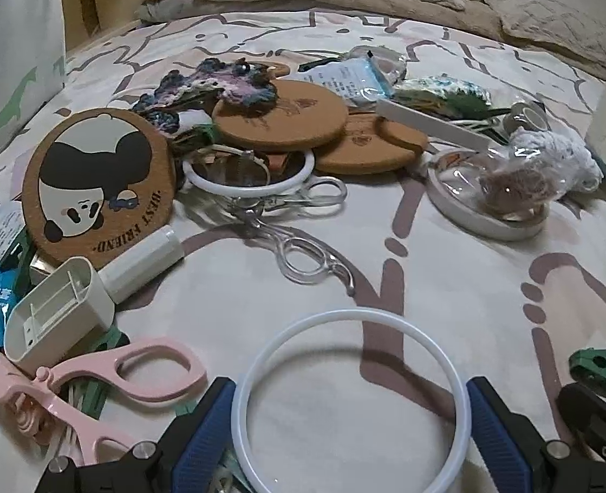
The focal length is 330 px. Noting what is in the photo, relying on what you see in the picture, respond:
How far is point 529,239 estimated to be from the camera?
0.568 ft

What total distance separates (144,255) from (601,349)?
24.4cm

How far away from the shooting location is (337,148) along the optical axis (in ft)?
0.73

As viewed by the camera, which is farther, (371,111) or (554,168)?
(371,111)

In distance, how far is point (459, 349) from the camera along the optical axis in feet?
0.42

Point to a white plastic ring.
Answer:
[354,418]

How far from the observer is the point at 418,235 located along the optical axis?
0.18 m

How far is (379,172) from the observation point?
8.61 inches

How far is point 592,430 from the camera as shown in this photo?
0.252 ft

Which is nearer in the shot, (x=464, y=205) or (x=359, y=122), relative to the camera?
(x=464, y=205)

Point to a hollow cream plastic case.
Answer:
[59, 312]

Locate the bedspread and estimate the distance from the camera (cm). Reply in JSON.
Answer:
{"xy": [460, 274], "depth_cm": 15.8}

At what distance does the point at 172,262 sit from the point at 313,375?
3.68 inches

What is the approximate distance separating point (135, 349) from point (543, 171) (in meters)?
0.23

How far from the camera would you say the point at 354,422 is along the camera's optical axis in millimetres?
112

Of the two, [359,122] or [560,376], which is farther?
[359,122]

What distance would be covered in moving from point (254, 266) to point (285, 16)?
650mm

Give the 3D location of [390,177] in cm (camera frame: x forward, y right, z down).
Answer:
(21.5, 5.7, -4.7)

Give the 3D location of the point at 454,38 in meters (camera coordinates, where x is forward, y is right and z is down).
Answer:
(0.504, 0.268, -0.415)

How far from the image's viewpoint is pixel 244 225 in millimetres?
189
